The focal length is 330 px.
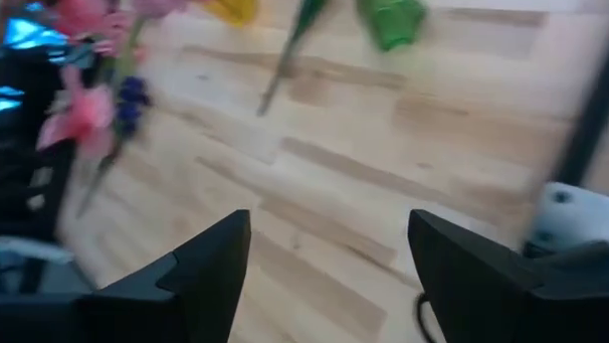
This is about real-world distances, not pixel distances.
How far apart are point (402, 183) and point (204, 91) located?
33.8 cm

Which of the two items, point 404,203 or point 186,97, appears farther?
point 186,97

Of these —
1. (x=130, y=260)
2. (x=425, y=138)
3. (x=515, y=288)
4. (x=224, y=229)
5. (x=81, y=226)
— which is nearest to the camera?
(x=515, y=288)

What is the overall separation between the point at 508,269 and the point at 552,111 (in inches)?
10.38

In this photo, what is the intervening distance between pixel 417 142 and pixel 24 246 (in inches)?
32.49

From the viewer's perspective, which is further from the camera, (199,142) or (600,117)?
(199,142)

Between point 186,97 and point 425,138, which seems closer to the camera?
point 425,138

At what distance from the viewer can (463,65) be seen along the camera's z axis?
11.96 inches

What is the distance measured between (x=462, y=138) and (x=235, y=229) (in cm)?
27.3

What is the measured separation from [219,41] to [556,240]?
477 millimetres

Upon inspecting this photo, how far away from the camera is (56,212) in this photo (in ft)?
2.500

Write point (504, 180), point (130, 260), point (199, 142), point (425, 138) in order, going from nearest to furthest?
point (504, 180) → point (425, 138) → point (199, 142) → point (130, 260)

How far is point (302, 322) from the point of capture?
0.380 metres

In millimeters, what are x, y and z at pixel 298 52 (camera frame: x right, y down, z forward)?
(-7, -149, 411)

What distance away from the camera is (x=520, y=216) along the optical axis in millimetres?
271

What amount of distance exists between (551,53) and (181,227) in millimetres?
503

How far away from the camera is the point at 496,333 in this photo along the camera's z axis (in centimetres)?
6.8

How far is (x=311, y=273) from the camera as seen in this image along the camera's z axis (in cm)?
37.9

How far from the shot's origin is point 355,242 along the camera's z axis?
35.1 cm

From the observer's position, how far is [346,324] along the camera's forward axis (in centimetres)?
35.0

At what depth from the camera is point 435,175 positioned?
311 millimetres

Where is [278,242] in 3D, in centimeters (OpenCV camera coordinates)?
(-3.2, 8.9, 40.6)

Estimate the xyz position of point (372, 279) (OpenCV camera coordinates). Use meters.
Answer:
(0.070, 0.112, 0.338)
